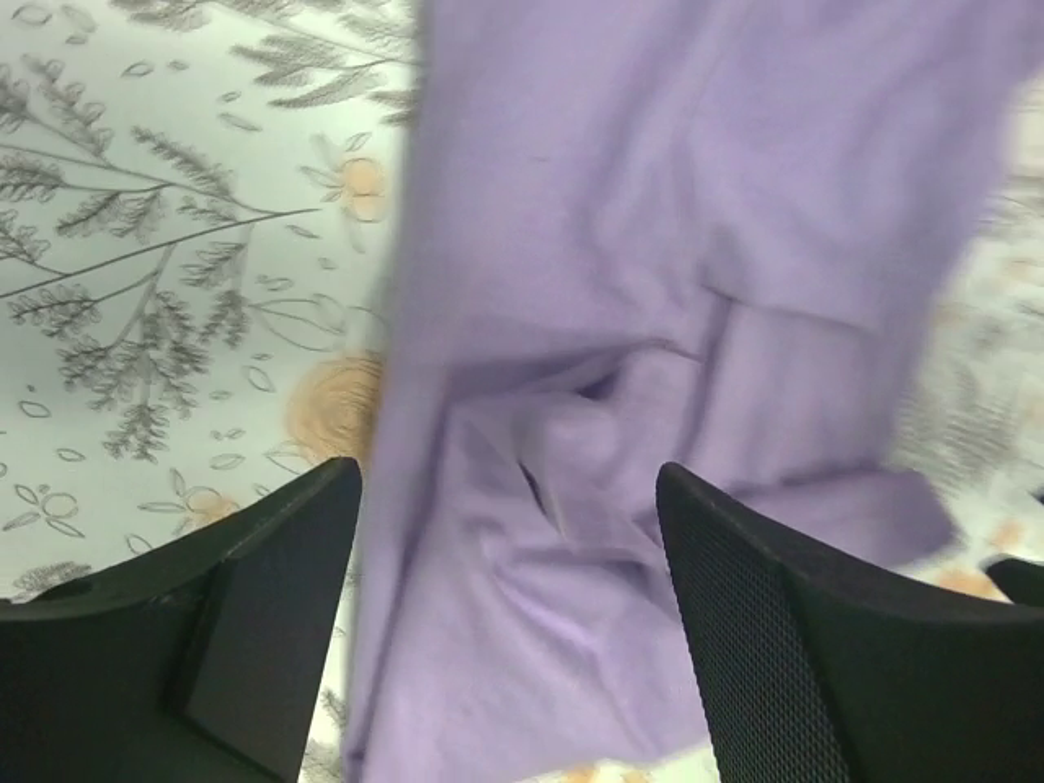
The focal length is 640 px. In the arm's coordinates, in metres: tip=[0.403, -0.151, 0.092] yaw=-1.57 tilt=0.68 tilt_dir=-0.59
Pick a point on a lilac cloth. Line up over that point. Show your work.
Lilac cloth: at (690, 221)
Where the gripper would land: (416, 388)
Gap right in the picture ≈ 0.104 m
Gap up in the picture ≈ 0.051 m
Picture right, in the arm's axes = (cos(yaw), sin(yaw)) = (cos(-1.57), sin(-1.57)) = (0.001, -1.000)
Picture up, in the arm's axes = (-sin(yaw), cos(yaw)) = (1.000, 0.001)
Move = gap right × picture right + gap up × picture up = 0.104 × (0.001, -1.000) + 0.051 × (1.000, 0.001) = (0.051, -0.104) m
New position = tip + move = (0.403, -0.151) + (0.051, -0.104) = (0.454, -0.255) m
Length of the move = √(0.051² + (-0.104)²) = 0.116 m
Lined up before the move (within 0.02 m)? 0.116 ≥ 0.02, so no
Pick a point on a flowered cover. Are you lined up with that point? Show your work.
Flowered cover: at (201, 150)
Where the gripper would land: (416, 388)
Gap right in the picture ≈ -0.056 m
Gap up in the picture ≈ 0.072 m
Picture right, in the arm's axes = (cos(yaw), sin(yaw)) = (cos(-1.57), sin(-1.57)) = (0.001, -1.000)
Picture up, in the arm's axes = (-sin(yaw), cos(yaw)) = (1.000, 0.001)
Move = gap right × picture right + gap up × picture up = -0.056 × (0.001, -1.000) + 0.072 × (1.000, 0.001) = (0.072, 0.056) m
New position = tip + move = (0.403, -0.151) + (0.072, 0.056) = (0.475, -0.095) m
Length of the move = √(0.072² + 0.056²) = 0.091 m
Lined up (within 0.02 m)? 0.091 ≥ 0.02, so no
